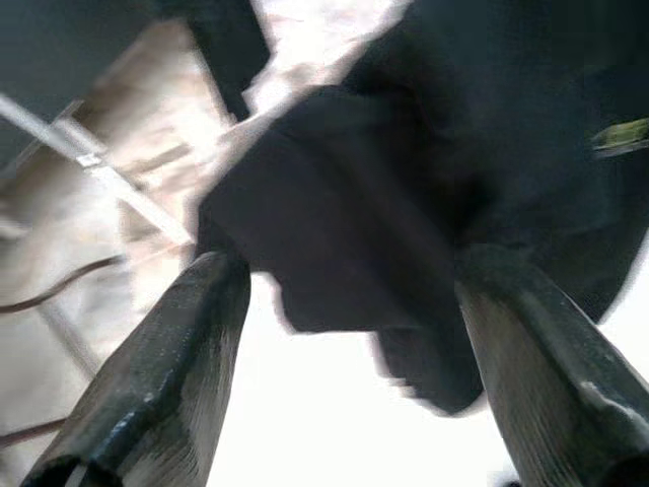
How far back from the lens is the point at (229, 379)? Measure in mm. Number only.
81
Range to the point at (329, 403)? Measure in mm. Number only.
824
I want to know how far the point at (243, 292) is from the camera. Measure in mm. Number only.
91
